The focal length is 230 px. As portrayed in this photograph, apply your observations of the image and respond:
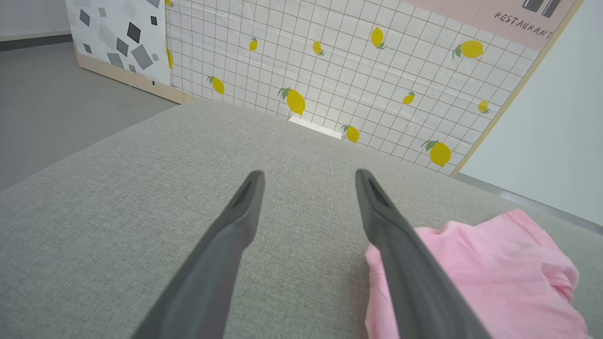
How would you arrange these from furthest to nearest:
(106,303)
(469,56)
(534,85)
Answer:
(534,85) → (469,56) → (106,303)

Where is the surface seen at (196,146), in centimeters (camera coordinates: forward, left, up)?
(29.2, 13.2, 1.8)

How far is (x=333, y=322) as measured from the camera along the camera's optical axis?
0.529 ft

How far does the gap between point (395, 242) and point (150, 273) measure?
17.2 centimetres

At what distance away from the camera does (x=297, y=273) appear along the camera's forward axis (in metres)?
0.184

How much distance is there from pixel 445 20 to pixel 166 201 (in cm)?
83.8

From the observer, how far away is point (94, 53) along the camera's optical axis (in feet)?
3.373

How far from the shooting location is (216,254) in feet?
0.226

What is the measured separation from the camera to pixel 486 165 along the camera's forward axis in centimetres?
100.1

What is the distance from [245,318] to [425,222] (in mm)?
219

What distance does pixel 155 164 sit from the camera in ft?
0.825

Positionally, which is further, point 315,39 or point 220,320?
point 315,39

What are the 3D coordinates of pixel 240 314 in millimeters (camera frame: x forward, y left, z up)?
(153, 40, -104)

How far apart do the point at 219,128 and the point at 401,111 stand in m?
0.690

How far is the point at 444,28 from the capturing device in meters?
0.668

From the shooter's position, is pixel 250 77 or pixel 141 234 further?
pixel 250 77

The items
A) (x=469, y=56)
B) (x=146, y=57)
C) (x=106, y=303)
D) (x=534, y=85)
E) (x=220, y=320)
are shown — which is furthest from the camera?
(x=146, y=57)

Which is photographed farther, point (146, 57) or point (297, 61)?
point (146, 57)

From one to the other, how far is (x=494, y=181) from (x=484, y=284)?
1.091 m

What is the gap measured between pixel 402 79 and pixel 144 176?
785 mm

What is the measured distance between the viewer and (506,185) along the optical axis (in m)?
1.024

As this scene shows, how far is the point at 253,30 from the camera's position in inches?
31.75

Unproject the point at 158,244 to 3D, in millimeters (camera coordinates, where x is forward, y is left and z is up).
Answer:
(178, 111, -66)
